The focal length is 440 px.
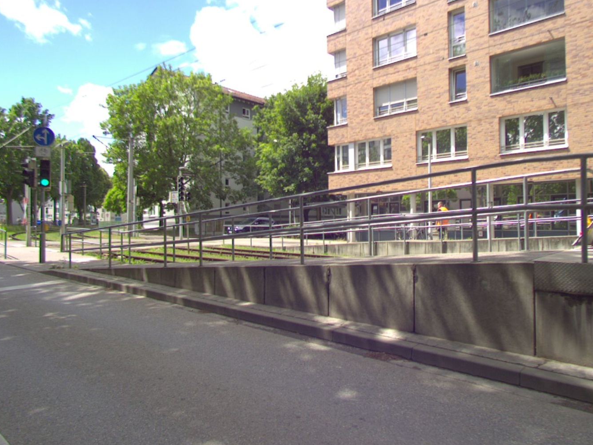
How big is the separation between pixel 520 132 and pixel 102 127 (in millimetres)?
33044

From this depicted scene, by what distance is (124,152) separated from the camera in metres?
37.8

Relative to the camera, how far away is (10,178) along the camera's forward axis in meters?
51.2

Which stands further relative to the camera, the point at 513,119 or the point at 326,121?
the point at 326,121

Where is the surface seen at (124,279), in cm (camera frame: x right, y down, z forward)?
(-356, 114, 945)

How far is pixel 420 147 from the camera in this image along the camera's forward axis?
22699 mm

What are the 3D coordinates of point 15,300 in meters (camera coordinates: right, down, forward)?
(-5.05, 1.37, 8.32)

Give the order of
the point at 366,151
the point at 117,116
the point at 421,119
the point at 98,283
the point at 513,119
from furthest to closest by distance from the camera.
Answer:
the point at 117,116 > the point at 366,151 > the point at 421,119 > the point at 513,119 > the point at 98,283

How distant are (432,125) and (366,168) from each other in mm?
4634

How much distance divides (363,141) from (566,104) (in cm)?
1047

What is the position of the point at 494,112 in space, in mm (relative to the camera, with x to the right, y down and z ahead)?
(9033, -4885, 19685)

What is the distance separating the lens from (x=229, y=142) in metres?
40.4

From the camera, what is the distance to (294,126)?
29.5 m

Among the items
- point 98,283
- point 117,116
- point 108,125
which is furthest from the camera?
point 108,125

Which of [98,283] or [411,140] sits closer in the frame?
[98,283]

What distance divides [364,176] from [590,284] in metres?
21.7

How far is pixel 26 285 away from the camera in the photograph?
10.2m

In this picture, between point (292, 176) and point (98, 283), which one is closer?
point (98, 283)

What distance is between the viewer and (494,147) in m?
19.7

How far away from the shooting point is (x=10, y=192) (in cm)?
5385

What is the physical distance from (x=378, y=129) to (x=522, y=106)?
7456 millimetres

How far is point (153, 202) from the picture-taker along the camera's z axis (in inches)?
1751

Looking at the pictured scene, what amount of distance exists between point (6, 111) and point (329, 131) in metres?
42.9
